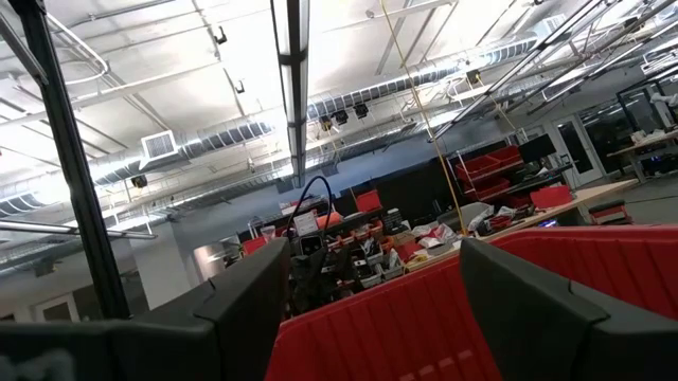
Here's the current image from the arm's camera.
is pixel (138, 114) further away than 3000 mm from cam Yes
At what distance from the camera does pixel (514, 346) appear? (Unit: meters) Roughly 0.077 m
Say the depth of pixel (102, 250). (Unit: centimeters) Roughly 66.0 cm
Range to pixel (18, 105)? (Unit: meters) Roughly 2.912 m
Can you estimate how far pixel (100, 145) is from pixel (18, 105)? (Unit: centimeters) Roughly 92.2 cm
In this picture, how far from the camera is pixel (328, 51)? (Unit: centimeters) Roughly 355.6 cm
